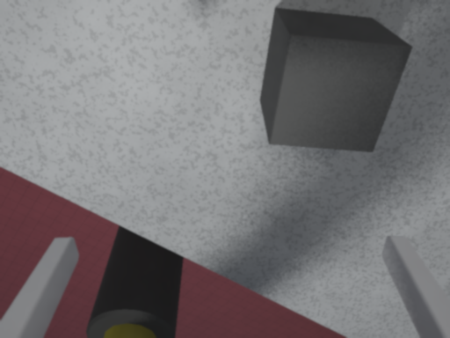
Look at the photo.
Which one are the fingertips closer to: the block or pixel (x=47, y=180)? the block
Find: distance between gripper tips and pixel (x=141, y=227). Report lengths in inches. 8.6in
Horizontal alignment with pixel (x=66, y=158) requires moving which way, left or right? left
